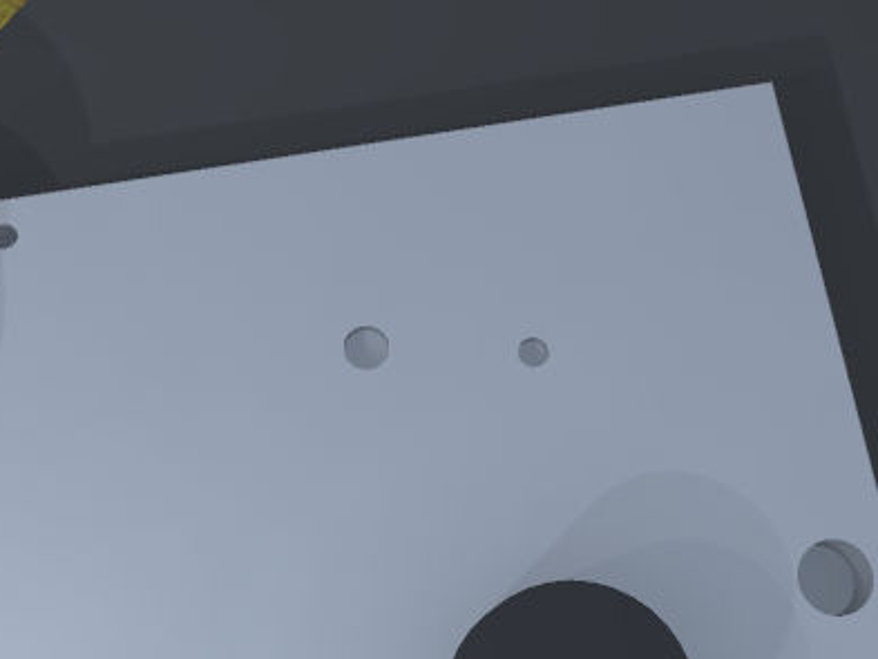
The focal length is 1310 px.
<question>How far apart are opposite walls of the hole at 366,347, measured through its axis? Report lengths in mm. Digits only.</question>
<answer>10</answer>
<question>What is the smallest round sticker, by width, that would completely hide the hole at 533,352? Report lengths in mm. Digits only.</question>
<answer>7</answer>
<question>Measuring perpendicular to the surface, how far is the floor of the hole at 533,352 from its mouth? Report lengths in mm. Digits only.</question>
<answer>3</answer>
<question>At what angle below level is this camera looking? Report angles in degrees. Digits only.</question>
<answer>74</answer>
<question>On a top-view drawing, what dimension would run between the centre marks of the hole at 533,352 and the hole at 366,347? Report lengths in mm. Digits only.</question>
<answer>37</answer>
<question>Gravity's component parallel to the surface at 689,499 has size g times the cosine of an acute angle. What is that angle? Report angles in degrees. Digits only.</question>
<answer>90</answer>
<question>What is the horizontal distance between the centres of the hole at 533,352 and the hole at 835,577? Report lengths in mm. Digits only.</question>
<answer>82</answer>
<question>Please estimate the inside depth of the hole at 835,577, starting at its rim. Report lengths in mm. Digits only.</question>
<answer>12</answer>
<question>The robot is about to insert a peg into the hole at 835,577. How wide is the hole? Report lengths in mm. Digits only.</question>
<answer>17</answer>
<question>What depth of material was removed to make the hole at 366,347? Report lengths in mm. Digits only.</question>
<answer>4</answer>
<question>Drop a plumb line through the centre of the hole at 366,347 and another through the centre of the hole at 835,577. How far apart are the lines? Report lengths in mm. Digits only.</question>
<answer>114</answer>
